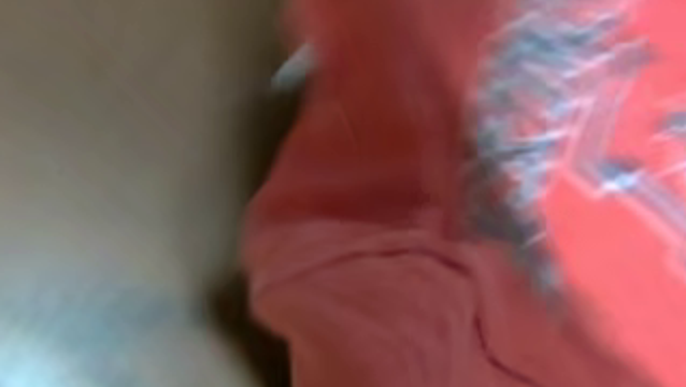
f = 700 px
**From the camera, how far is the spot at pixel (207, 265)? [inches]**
11 inches

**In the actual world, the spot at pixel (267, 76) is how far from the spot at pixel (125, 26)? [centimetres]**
6 centimetres

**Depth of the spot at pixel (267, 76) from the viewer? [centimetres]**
28 centimetres

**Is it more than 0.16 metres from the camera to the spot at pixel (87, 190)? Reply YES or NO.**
YES

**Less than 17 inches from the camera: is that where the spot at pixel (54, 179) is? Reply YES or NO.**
YES

